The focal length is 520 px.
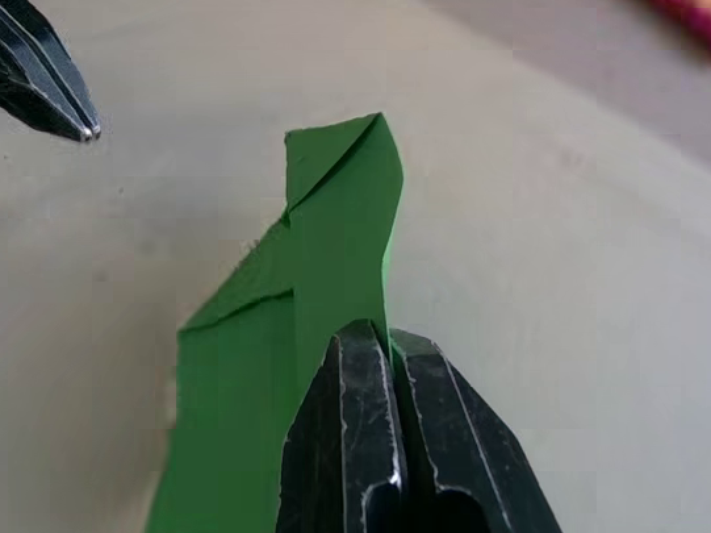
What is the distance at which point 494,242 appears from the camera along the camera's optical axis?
0.680 feet

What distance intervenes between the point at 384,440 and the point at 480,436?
0.50 inches

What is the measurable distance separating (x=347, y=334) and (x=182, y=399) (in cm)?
9.4

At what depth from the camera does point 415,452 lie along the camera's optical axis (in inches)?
2.47

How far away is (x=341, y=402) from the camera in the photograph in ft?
0.220

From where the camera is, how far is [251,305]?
0.526 feet

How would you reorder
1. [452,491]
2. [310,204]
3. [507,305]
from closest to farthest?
[452,491] → [310,204] → [507,305]

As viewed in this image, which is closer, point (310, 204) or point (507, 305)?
point (310, 204)

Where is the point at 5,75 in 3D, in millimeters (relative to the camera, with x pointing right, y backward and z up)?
(-107, -155, 58)

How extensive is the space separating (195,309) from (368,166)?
3.36 inches

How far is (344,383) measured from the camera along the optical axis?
7.0 centimetres

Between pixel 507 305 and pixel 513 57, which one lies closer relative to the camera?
pixel 507 305

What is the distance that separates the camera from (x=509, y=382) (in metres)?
0.168

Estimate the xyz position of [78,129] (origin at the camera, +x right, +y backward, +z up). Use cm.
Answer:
(-8.7, -16.0, 4.3)

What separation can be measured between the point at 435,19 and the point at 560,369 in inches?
9.25

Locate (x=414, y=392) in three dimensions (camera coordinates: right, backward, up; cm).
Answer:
(0.8, -7.0, -1.7)

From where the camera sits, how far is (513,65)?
29.0 centimetres

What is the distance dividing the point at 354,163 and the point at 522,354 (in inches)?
3.55

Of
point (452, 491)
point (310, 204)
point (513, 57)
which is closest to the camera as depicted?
point (452, 491)

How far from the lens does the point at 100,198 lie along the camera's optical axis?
0.206 m

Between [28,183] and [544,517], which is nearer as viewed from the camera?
[544,517]

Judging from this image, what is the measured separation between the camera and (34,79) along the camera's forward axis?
0.156 metres
